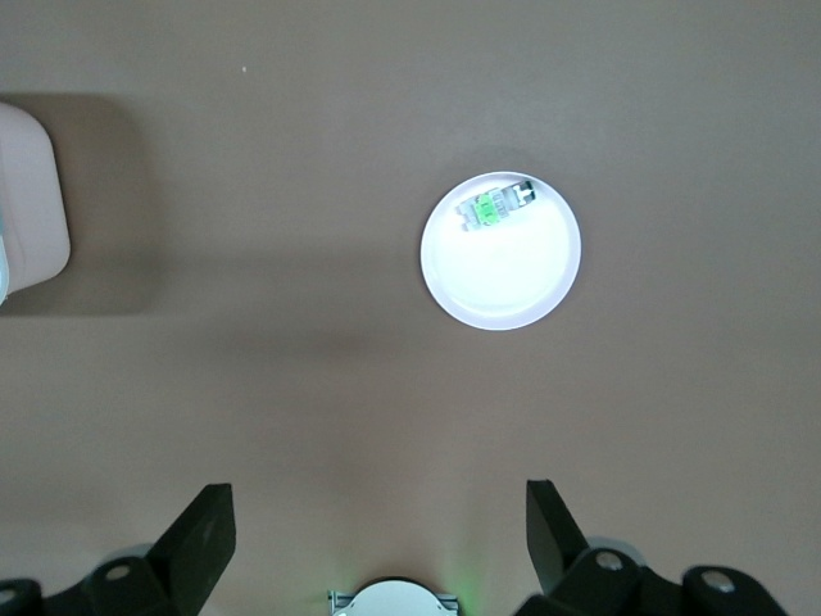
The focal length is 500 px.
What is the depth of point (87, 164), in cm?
56.9
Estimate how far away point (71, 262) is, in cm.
59.8
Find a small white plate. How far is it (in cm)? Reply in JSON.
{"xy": [497, 276], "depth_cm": 59.4}
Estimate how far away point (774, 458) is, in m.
0.650
